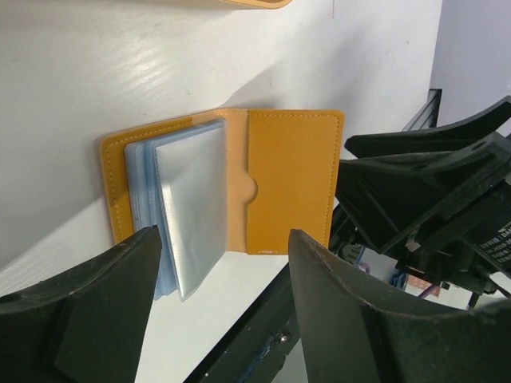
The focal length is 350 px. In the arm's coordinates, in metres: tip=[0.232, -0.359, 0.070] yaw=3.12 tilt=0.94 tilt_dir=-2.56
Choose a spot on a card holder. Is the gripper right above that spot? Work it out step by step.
Card holder: at (284, 143)
Spot straight below the gripper: (162, 204)
Gap right in the picture: about 0.083 m
Gap up in the picture: about 0.018 m
Picture right, in the arm's axes = (cos(yaw), sin(yaw)) = (cos(3.12), sin(3.12)) = (-1.000, 0.022)
Picture up, in the arm's axes = (-sin(yaw), cos(yaw)) = (-0.022, -1.000)
Move = gap right * picture right + gap up * picture up = 0.083 * (-1.000, 0.022) + 0.018 * (-0.022, -1.000) = (-0.083, -0.016) m
New position = tip + move = (0.232, -0.359) + (-0.083, -0.016) = (0.149, -0.375) m
Length of the move = sqrt((-0.083)^2 + (-0.016)^2) = 0.085 m
Lined up (within 0.02 m)? 0.085 >= 0.02, so no
